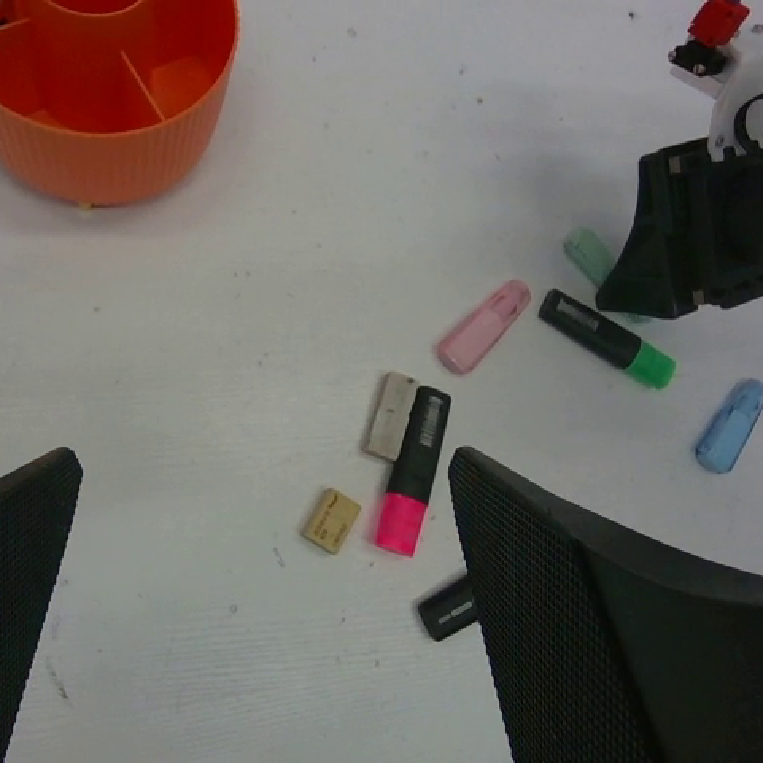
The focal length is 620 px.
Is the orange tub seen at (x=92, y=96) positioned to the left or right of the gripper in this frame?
Left
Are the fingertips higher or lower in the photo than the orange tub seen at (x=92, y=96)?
Lower
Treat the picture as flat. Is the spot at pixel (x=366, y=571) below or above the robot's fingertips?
Below
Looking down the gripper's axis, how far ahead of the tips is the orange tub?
249mm
